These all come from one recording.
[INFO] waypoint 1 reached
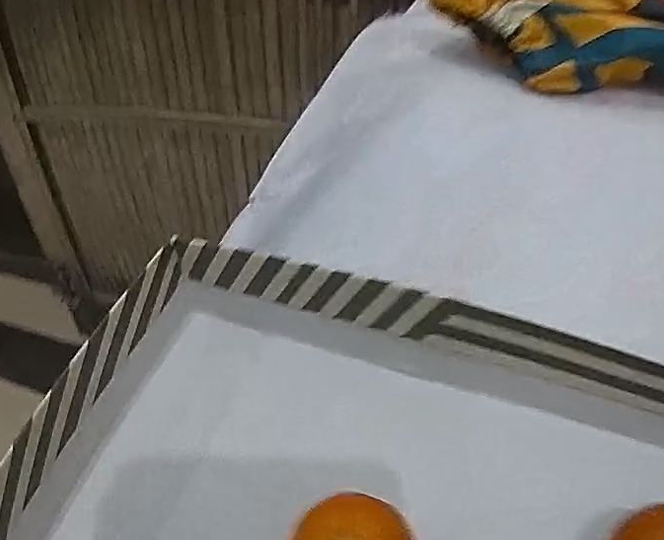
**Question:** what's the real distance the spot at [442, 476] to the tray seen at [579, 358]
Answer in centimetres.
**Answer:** 5.7 centimetres

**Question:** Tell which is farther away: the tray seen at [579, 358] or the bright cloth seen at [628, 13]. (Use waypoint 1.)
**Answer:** the bright cloth

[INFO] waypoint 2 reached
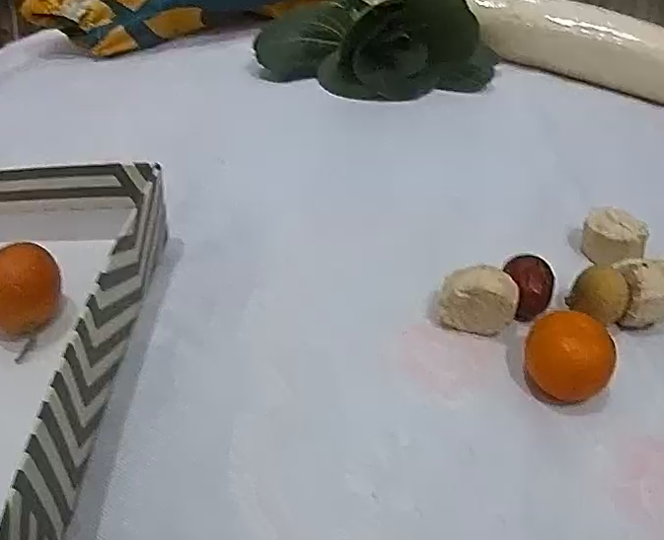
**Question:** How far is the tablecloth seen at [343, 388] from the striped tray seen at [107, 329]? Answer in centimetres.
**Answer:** 7.8 centimetres

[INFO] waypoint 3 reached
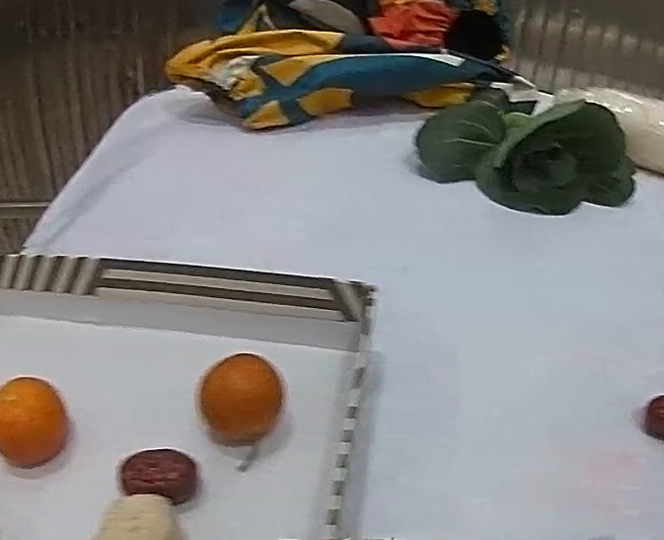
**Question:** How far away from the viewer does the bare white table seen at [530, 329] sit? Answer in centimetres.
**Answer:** 28.9 centimetres

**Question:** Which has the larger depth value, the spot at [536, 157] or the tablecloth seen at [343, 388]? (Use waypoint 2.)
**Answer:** the spot at [536, 157]

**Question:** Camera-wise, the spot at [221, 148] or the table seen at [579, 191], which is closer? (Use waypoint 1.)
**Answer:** the table seen at [579, 191]

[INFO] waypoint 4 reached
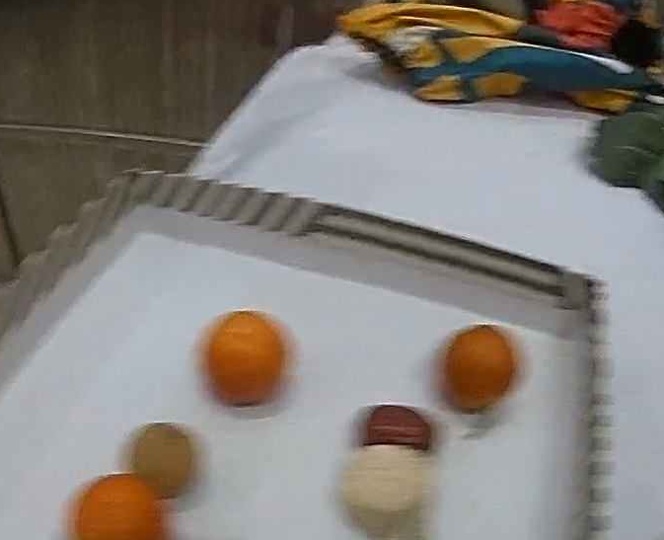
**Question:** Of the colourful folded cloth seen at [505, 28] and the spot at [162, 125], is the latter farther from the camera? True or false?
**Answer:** true

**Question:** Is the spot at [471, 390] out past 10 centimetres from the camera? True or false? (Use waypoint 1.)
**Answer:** true

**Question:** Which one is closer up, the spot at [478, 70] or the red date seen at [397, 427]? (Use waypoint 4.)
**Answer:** the red date seen at [397, 427]

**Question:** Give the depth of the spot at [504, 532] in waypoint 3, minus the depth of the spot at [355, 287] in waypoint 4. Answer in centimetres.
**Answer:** -8.4 centimetres

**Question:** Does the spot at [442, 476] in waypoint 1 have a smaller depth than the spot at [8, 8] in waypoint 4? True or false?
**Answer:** true

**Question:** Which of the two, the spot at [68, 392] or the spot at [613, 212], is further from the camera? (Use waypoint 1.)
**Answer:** the spot at [613, 212]

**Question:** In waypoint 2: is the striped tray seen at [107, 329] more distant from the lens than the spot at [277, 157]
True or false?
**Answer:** false

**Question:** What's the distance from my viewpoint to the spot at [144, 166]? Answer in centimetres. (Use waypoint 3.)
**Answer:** 43.9 centimetres

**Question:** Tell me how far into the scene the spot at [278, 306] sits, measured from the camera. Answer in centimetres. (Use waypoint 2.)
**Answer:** 22.3 centimetres

